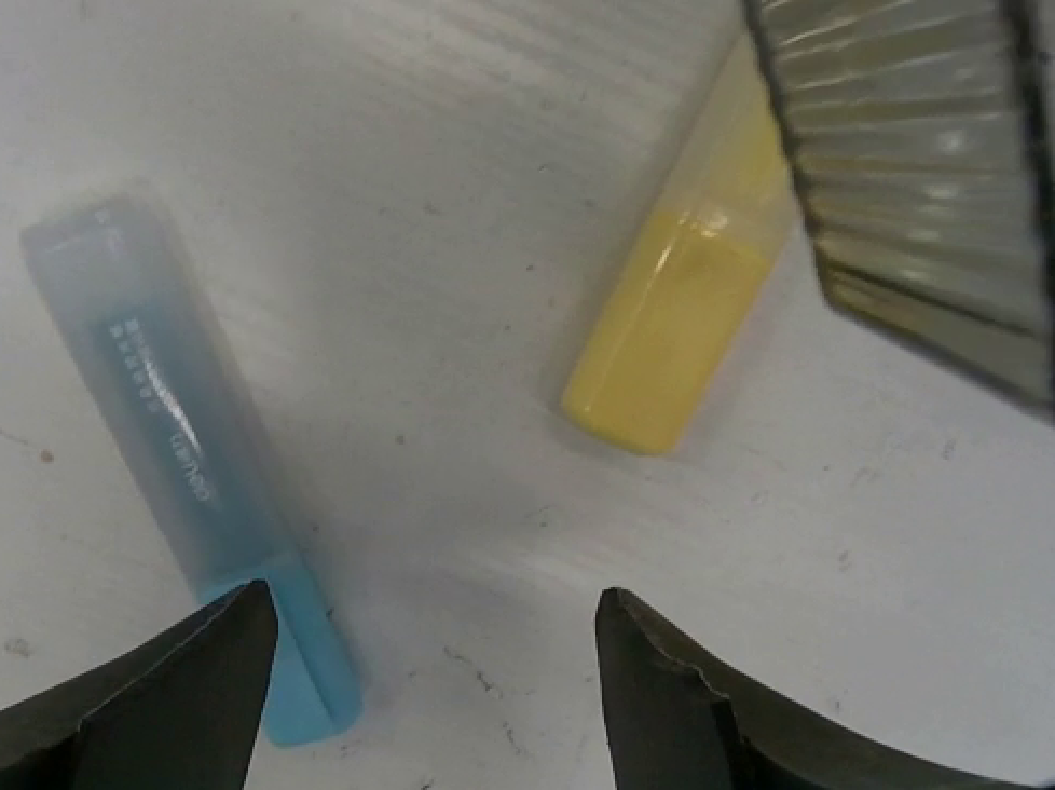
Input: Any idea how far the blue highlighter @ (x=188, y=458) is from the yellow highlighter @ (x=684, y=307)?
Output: 9.6 cm
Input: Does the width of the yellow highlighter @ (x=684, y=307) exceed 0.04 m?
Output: Nope
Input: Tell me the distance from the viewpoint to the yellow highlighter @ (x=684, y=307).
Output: 14.9 cm
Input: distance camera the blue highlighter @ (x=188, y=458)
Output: 16.1 cm
